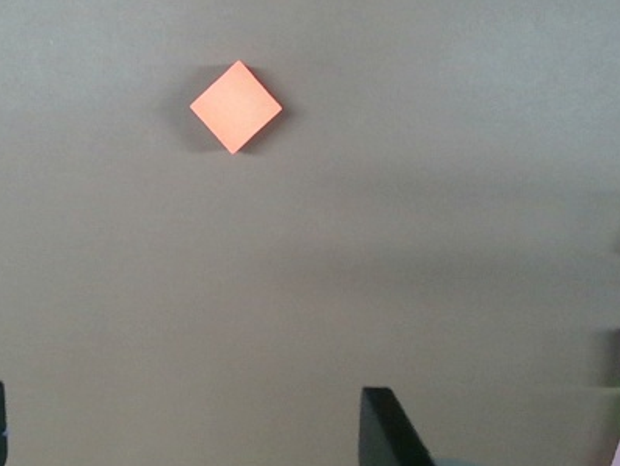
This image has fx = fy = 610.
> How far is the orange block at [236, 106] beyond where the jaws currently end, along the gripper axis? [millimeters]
approximately 397 mm
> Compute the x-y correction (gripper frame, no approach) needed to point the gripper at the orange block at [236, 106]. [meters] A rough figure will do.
right: 0.02 m, up: 0.10 m
